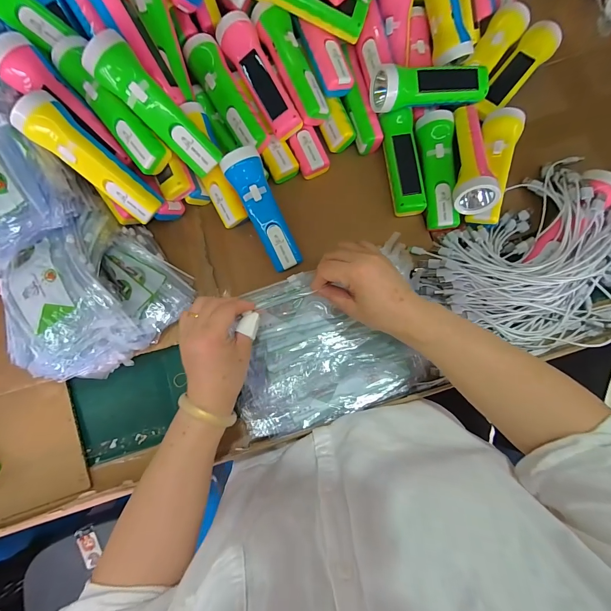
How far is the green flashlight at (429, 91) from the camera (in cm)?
42.5
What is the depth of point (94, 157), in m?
0.363
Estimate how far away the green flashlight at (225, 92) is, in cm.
43.6
